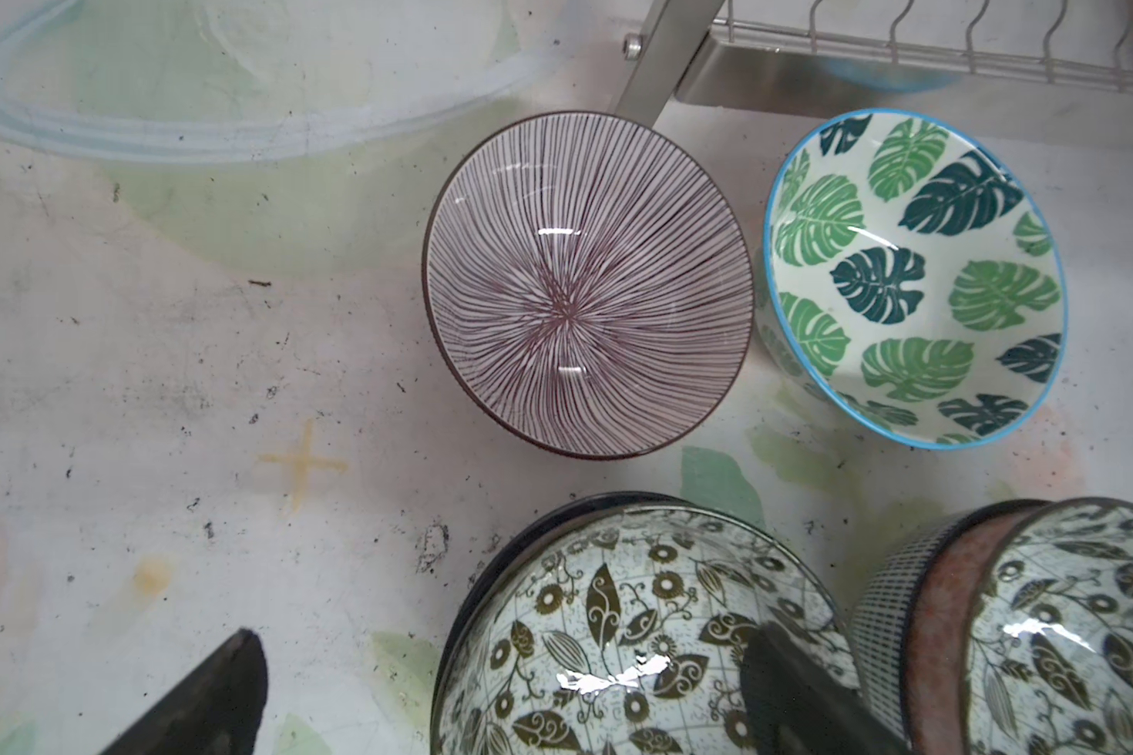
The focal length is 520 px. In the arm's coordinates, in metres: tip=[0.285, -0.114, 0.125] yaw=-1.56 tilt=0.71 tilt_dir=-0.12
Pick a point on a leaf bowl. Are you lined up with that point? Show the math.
Leaf bowl: at (915, 302)
Where the gripper would land, going straight down: (471, 580)
Error right in the picture ≈ 0.198 m
Error up in the picture ≈ 0.109 m
Picture right, in the arm's axes = (cos(yaw), sin(yaw)) = (cos(-1.56), sin(-1.56)) = (0.011, -1.000)
Picture up, in the arm's axes = (-sin(yaw), cos(yaw)) = (1.000, 0.011)
Move = error right × picture right + error up × picture up = 0.198 × (0.011, -1.000) + 0.109 × (1.000, 0.011) = (0.111, -0.197) m
Goal = tip + move = (0.285, -0.114) + (0.111, -0.197) = (0.396, -0.311) m
Distance to move = √(0.111² + (-0.197)²) = 0.226 m
Lined up (within 0.02 m)? 0.226 ≥ 0.02, so no
